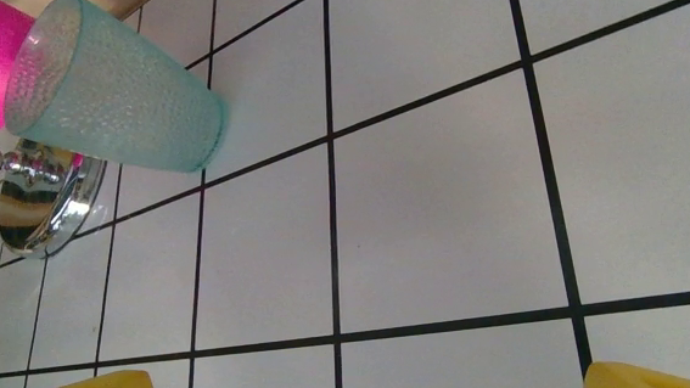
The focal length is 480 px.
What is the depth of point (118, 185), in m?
0.361
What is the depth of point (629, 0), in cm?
17.6
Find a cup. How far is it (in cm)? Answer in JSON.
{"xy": [94, 89], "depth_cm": 22.5}
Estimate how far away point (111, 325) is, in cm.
31.8
